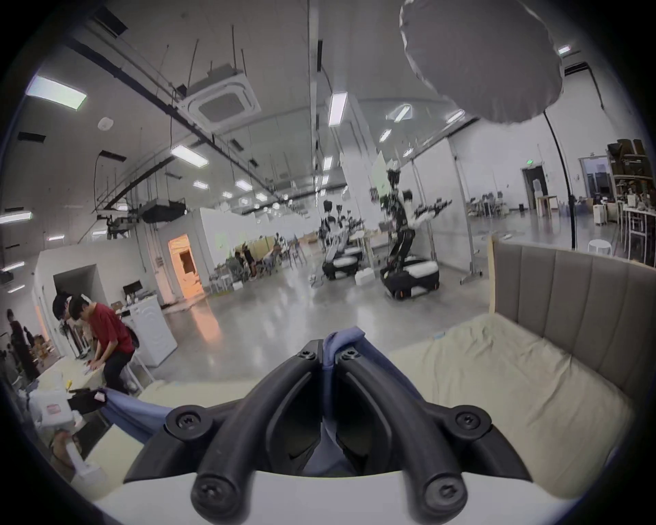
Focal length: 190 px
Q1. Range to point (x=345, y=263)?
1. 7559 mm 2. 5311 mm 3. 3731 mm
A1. 3. 3731 mm

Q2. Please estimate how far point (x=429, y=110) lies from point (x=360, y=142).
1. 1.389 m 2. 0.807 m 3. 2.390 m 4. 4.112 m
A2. 4. 4.112 m

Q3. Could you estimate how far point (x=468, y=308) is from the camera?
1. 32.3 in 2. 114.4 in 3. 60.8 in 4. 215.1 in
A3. 3. 60.8 in

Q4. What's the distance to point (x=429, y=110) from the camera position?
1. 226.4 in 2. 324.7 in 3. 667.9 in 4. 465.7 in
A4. 1. 226.4 in

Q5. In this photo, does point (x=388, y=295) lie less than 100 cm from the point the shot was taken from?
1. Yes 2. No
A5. 2. No

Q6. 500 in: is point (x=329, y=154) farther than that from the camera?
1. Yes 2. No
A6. 2. No

